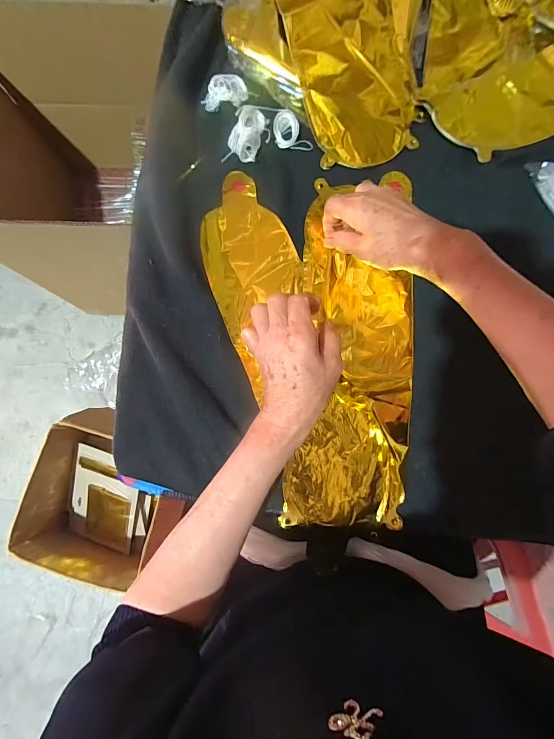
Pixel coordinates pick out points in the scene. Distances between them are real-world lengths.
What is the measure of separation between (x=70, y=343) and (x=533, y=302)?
119.1 centimetres

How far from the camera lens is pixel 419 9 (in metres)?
0.399

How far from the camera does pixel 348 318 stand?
0.389 meters

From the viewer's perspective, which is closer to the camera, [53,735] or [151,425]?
[53,735]

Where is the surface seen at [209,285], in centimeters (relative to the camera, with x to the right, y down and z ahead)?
(-7.5, -9.3, 37.4)

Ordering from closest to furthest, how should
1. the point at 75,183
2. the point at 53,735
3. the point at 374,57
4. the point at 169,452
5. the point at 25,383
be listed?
the point at 53,735 → the point at 169,452 → the point at 374,57 → the point at 75,183 → the point at 25,383

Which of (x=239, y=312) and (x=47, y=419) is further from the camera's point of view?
(x=47, y=419)

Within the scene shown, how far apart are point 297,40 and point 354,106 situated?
0.100m

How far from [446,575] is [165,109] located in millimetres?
679

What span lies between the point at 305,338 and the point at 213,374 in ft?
0.380

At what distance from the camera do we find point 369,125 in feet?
1.348

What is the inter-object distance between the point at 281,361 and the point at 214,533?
167 mm

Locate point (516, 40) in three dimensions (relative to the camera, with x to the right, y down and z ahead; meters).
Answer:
(0.308, -0.421, 0.432)

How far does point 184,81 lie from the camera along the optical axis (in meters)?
0.408

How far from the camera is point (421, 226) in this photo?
0.983 feet

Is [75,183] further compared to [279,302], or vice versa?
[75,183]

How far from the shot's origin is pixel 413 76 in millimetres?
408

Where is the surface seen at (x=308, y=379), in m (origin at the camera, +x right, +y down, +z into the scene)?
(0.030, 0.010, 0.316)

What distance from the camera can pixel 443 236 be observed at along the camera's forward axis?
0.292 m

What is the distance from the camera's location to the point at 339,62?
1.338 feet

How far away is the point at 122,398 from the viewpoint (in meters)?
0.368

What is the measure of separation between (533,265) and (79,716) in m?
0.595

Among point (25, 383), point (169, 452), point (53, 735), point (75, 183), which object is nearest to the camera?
point (53, 735)
